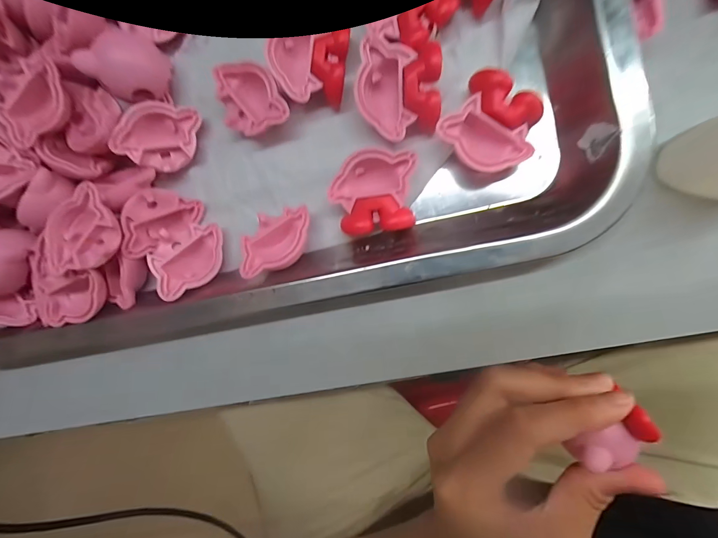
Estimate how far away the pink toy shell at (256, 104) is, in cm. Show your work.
Edges: (236, 63), (258, 135)
True size: about 3.4 cm
Apparent size = sqrt((258 - 236)^2 + (135 - 63)^2) = 75 px
Focal length: about 340 px
Distance from the camera = focal length * true size / apparent size = 340 * 3.4 / 75 = 15.4 cm
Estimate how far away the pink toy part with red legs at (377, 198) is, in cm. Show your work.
Edges: (328, 192), (406, 192)
True size: about 3.3 cm
Apparent size = 406 - 328 = 78 px
Distance from the camera = focal length * true size / apparent size = 340 * 3.3 / 78 = 14.4 cm
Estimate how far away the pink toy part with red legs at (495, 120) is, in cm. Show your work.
Edges: (530, 91), (471, 170)
True size: about 3.9 cm
Apparent size = sqrt((530 - 471)^2 + (170 - 91)^2) = 99 px
Distance from the camera = focal length * true size / apparent size = 340 * 3.9 / 99 = 13.4 cm
